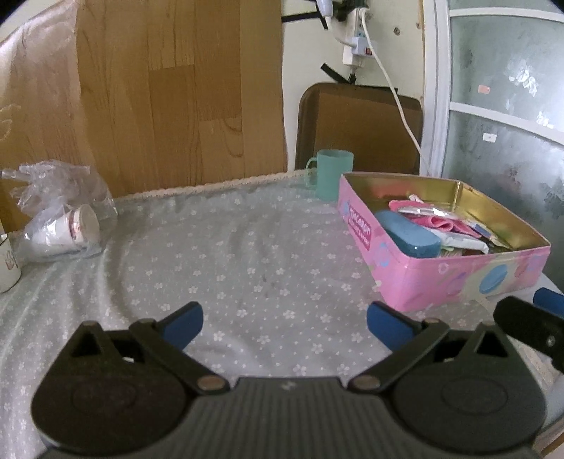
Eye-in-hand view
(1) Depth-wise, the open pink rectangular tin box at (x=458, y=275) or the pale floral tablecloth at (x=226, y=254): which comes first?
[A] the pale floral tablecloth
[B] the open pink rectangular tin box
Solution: B
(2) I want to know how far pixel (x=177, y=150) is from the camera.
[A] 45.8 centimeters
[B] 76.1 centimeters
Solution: A
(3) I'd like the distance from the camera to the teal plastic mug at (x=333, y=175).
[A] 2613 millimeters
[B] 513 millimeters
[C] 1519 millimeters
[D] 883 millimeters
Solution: B
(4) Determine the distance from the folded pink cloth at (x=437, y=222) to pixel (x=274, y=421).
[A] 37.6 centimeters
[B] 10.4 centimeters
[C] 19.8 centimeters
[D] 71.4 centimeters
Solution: A
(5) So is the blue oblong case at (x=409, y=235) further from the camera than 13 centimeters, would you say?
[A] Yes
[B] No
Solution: A
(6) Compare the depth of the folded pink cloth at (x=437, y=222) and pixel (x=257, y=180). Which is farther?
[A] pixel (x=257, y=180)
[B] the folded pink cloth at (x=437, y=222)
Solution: A
